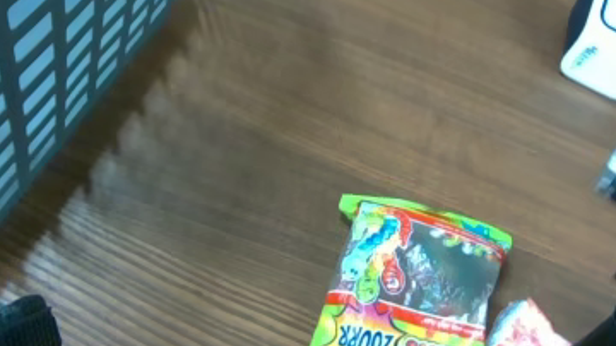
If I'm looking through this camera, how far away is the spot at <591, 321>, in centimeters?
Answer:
44.7 centimeters
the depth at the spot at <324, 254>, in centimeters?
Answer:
42.1 centimeters
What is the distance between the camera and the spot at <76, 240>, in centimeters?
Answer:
38.3 centimeters
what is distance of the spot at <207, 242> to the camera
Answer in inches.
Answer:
15.9 inches
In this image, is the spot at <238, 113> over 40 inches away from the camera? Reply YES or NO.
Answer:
NO
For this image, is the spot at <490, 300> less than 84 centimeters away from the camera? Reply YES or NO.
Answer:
YES
